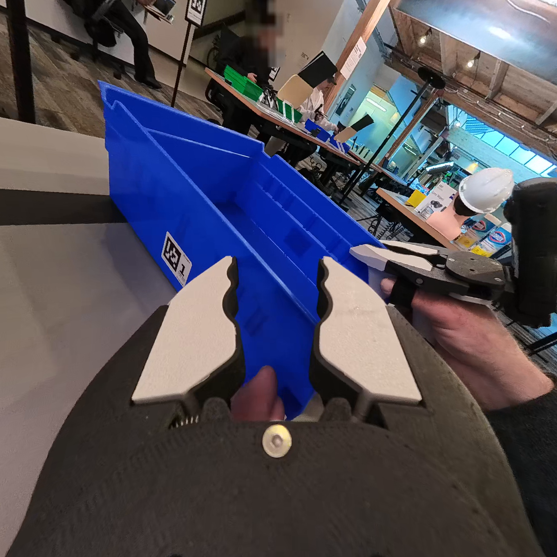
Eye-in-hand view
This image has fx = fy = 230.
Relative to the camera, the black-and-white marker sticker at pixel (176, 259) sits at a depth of eight inches.
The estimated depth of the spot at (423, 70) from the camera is one hundred thirteen inches.
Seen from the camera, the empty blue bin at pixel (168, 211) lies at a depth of seven inches.
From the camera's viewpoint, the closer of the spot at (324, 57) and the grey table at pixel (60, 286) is the grey table at pixel (60, 286).
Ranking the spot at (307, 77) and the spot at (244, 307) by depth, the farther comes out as the spot at (307, 77).
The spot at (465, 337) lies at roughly eight inches from the camera.
